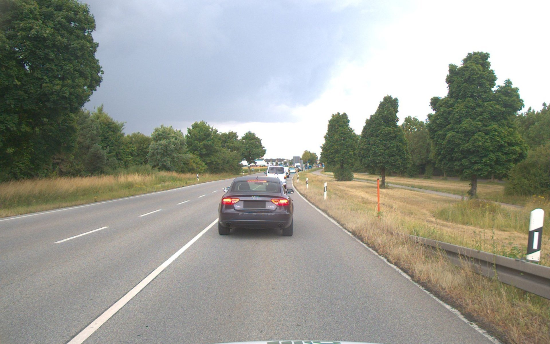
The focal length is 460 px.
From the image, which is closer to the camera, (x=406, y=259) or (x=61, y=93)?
(x=406, y=259)

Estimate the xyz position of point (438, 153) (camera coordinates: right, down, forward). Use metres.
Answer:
(11.84, -1.12, 34.31)

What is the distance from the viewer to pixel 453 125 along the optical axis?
32.7 m

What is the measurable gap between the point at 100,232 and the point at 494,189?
49095mm

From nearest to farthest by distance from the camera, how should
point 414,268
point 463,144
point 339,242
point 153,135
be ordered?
1. point 414,268
2. point 339,242
3. point 463,144
4. point 153,135

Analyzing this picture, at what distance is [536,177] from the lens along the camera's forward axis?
4173 centimetres

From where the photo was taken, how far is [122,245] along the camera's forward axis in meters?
9.50

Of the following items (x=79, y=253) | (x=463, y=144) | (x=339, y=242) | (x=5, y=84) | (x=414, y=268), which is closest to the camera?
(x=414, y=268)

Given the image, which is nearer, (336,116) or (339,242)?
(339,242)

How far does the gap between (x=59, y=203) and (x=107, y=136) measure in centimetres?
3155

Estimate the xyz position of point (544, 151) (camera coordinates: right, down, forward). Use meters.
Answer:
(23.47, -1.51, 41.01)

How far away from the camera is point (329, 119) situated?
243 ft

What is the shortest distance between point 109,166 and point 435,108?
103ft

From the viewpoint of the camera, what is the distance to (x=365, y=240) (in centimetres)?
1059

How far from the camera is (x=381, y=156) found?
5230 centimetres

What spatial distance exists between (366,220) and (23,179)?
37301mm

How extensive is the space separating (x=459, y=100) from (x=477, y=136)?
3.11 metres

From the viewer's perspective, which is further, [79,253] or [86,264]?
[79,253]

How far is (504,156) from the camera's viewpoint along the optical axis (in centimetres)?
3146

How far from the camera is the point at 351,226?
12.9m

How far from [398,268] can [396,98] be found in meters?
48.4

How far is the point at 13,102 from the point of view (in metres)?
19.6

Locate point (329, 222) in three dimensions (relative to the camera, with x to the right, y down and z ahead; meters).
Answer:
(1.60, 1.60, 14.77)
